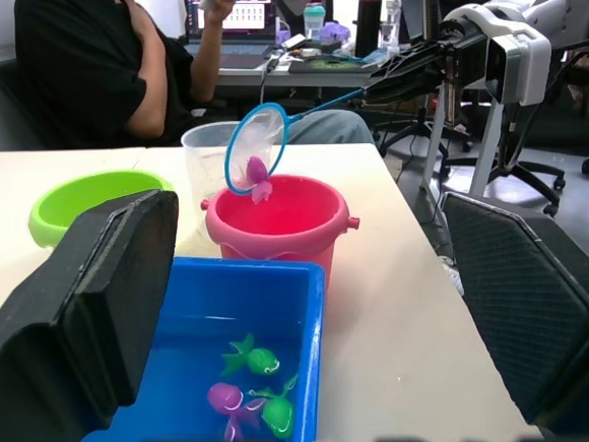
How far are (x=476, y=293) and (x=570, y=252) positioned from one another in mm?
23

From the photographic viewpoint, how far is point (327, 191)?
32.4 centimetres

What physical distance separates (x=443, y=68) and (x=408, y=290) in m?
0.184

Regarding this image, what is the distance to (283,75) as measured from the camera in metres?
1.112

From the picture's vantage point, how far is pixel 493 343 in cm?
7.9

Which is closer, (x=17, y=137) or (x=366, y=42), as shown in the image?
(x=17, y=137)

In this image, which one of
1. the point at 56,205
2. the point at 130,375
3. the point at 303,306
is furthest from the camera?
the point at 56,205

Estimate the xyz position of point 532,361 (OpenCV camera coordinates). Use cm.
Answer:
(4.0, 2.4, 6.7)

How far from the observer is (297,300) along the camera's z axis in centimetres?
26.5

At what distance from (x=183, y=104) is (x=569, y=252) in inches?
44.26

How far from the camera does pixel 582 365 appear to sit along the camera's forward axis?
59mm

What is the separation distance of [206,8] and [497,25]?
86.2cm

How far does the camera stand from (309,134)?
36.93 inches

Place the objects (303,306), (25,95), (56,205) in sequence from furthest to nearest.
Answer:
(25,95)
(56,205)
(303,306)

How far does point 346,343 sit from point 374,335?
0.024 metres

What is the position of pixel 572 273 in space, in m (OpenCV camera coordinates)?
(0.042, 0.008, 0.061)

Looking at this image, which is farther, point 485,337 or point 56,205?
point 56,205

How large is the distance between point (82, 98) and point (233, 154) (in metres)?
0.663

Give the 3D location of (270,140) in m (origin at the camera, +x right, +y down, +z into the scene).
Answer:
(-0.020, -0.066, 0.332)

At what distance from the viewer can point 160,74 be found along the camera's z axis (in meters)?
0.892

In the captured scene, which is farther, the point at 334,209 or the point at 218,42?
the point at 218,42

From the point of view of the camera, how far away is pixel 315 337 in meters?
0.205

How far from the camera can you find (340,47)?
4.322 ft
